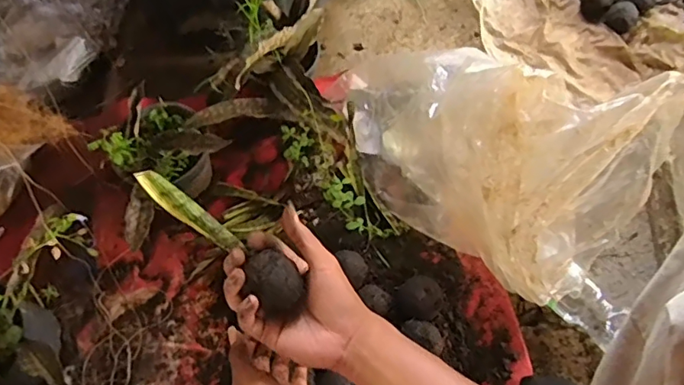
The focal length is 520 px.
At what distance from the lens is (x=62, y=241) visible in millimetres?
626

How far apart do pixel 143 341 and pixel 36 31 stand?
56.8cm

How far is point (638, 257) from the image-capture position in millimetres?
726

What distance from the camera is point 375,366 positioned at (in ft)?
1.29

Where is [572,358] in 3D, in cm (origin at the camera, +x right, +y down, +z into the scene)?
(30.3, 21.8, 67.2)

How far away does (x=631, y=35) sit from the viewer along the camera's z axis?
871 millimetres

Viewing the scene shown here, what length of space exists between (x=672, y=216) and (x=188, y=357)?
0.68m

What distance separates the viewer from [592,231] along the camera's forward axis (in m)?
0.61

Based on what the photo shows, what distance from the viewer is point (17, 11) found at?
89.6 centimetres

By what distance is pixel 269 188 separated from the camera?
78.7 cm

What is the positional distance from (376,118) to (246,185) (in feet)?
0.76

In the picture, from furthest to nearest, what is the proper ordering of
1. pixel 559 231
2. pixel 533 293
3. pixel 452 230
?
pixel 452 230 → pixel 559 231 → pixel 533 293

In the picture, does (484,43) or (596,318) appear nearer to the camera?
(596,318)

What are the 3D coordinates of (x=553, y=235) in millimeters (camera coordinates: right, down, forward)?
(271, 55, 660)

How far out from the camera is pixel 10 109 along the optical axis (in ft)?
2.23

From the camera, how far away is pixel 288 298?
16.05 inches

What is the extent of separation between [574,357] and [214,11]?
709 millimetres

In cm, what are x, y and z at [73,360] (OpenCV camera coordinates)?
(-35.8, 22.5, 68.8)

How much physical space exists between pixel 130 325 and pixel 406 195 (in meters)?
0.43

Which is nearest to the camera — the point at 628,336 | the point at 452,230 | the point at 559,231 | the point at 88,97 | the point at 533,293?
the point at 628,336

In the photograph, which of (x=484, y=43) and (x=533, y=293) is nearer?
(x=533, y=293)

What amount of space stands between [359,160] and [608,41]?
0.48 meters

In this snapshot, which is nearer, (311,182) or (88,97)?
(311,182)
